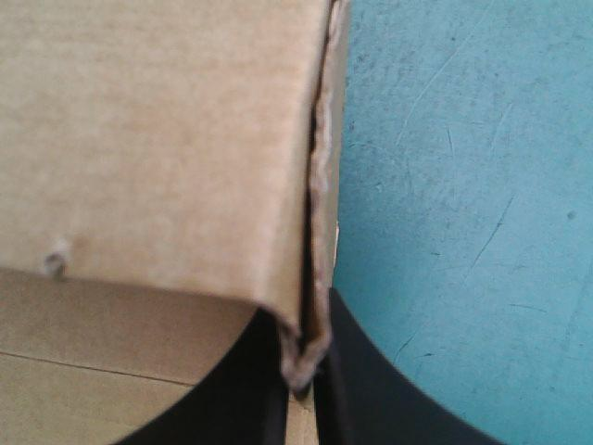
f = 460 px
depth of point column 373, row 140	0.261 meters
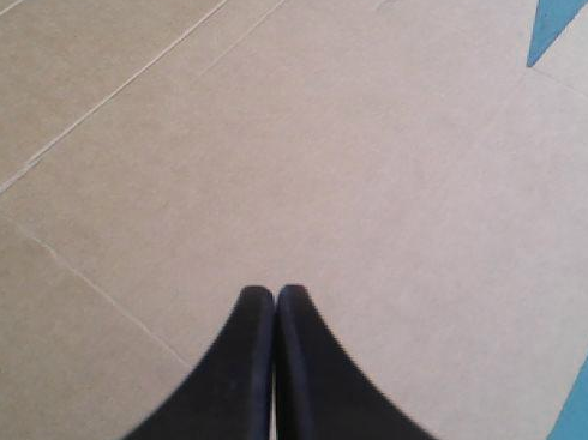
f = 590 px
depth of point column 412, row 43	0.383 meters
